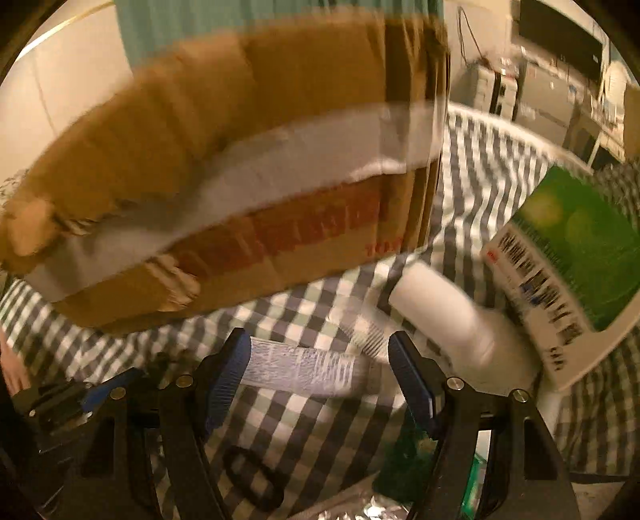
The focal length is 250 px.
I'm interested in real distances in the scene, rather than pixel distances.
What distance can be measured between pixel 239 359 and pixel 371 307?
8.7cm

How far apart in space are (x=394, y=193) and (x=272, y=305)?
0.332 feet

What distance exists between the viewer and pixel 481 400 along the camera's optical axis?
0.200 ft

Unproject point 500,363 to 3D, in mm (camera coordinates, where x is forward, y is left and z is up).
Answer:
(92, -91, -48)

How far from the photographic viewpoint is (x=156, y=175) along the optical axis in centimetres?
6.2

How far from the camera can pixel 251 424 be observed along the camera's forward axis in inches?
4.73

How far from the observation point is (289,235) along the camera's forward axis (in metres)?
0.115

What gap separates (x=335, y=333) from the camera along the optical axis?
0.471 feet

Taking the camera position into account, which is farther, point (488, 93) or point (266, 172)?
point (488, 93)

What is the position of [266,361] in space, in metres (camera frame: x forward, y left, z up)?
(0.132, 0.030, -0.054)

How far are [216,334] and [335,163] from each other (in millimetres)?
130

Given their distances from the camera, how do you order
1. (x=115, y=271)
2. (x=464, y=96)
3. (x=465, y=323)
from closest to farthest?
1. (x=115, y=271)
2. (x=465, y=323)
3. (x=464, y=96)

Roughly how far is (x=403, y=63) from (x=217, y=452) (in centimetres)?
21.4

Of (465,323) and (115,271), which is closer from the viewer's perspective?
(115,271)

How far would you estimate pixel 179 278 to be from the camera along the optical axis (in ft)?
0.360

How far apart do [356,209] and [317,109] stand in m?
0.056

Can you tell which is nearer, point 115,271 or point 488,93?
point 115,271

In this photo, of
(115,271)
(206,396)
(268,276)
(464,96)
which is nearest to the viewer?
(206,396)

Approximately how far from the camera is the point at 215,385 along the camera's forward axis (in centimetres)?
7.1

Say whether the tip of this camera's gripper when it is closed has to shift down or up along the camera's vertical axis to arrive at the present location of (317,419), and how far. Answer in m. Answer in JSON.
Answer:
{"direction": "down", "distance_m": 0.049}

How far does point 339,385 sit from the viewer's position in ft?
0.417

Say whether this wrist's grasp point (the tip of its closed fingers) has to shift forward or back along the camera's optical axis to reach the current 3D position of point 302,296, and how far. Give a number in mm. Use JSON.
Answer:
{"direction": "forward", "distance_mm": 29}

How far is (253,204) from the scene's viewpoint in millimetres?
91

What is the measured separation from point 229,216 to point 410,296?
10.1cm

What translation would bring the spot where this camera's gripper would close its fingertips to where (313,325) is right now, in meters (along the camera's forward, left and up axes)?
(0.019, 0.005, 0.001)

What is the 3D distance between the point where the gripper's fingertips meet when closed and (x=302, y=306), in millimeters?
30

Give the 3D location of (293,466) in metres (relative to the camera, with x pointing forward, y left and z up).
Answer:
(0.105, 0.015, -0.113)
